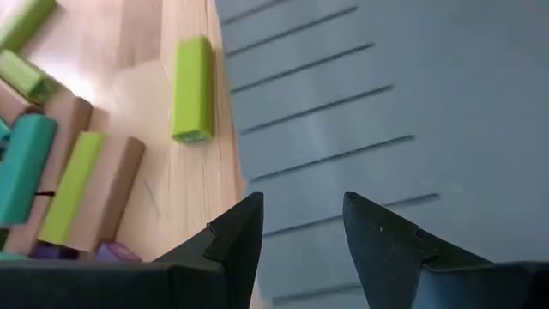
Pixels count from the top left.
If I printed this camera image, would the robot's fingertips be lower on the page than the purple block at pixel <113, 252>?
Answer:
no
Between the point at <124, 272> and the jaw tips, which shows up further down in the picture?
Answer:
the point at <124, 272>
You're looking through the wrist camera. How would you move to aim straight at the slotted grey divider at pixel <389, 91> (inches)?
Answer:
2.3 inches to the right; 1.4 inches up
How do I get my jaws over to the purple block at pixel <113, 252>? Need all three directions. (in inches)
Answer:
4.3 inches to the left; 2.2 inches down; 1.6 inches forward
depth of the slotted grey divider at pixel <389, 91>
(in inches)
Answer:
6.5 inches
